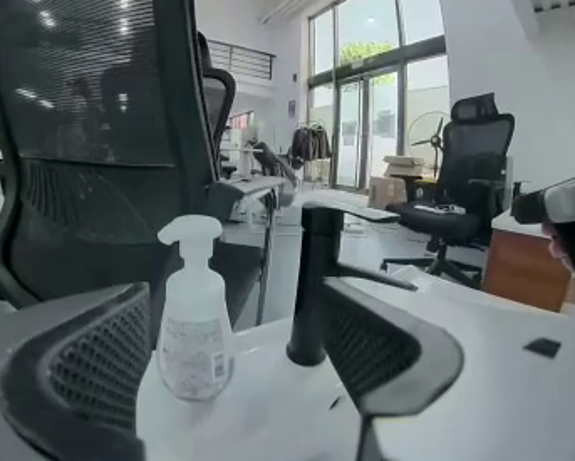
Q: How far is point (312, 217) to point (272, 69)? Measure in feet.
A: The Euclidean distance from point (312, 217) to point (272, 69) measures 23.2 feet.
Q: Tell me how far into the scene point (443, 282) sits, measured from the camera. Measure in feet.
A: The image puts point (443, 282) at a depth of 1.6 feet.
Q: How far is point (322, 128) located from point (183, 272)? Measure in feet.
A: Measured point to point, point (322, 128) and point (183, 272) are 18.3 feet apart.
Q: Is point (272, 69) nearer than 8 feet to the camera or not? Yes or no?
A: No.
